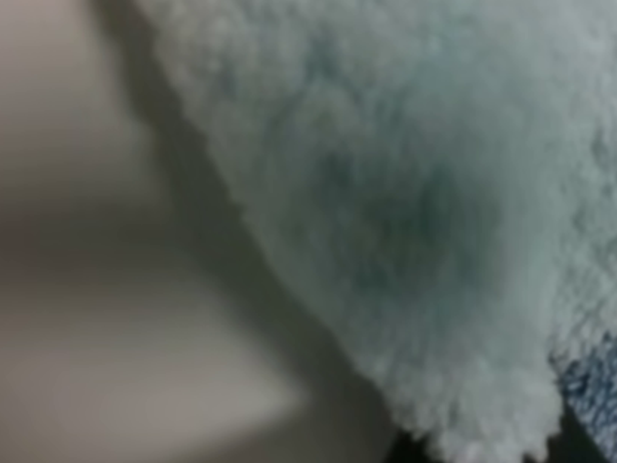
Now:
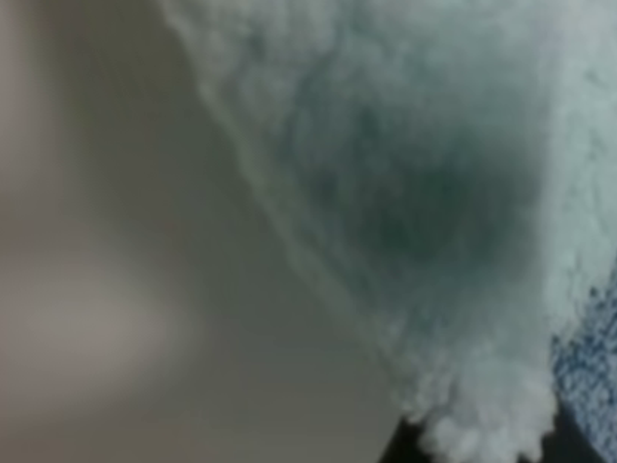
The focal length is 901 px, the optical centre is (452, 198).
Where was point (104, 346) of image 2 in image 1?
out of view
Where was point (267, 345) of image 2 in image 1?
out of view
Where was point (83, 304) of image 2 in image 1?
out of view
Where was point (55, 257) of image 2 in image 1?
out of view
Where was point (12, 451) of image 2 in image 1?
out of view
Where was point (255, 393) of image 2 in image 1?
out of view
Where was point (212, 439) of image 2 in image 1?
out of view
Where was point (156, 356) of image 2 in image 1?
out of view
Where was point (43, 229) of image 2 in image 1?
out of view
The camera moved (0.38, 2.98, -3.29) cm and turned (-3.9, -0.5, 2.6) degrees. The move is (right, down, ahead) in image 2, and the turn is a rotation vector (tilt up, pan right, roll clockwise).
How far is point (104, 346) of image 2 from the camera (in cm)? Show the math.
Same point in image 1: out of view, so can't triangulate
Depth by eye ≈ 15.1 cm
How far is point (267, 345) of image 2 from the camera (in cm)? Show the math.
Same point in image 1: out of view, so can't triangulate
Depth by eye ≈ 16.0 cm
